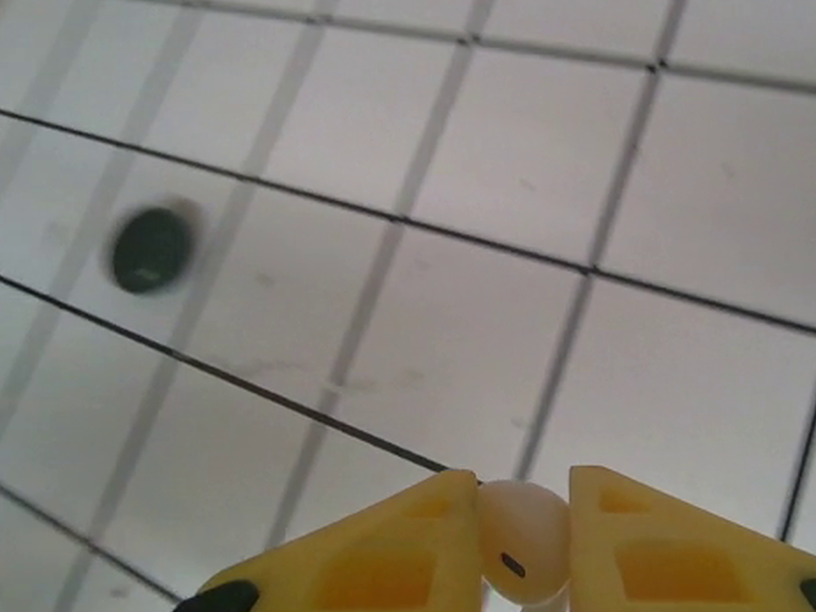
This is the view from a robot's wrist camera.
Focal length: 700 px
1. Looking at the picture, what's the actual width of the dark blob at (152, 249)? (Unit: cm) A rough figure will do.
That'd be about 5 cm.
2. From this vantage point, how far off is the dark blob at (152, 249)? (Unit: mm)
The depth is 366 mm.
